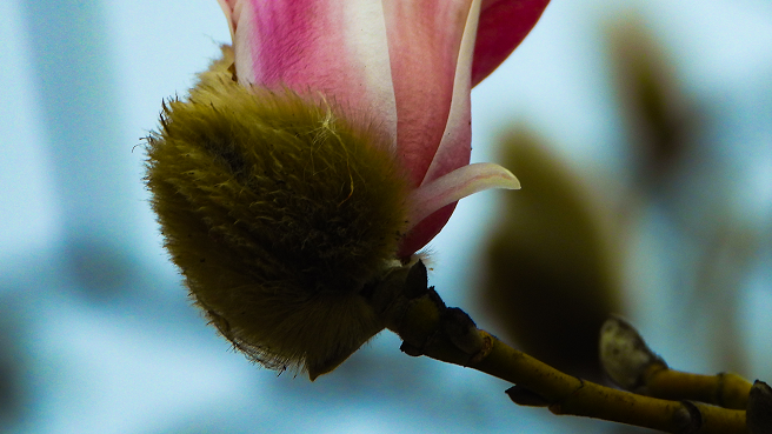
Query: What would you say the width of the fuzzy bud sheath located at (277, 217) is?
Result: 2.3 centimeters
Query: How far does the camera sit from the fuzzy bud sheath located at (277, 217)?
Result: 13.5 centimeters
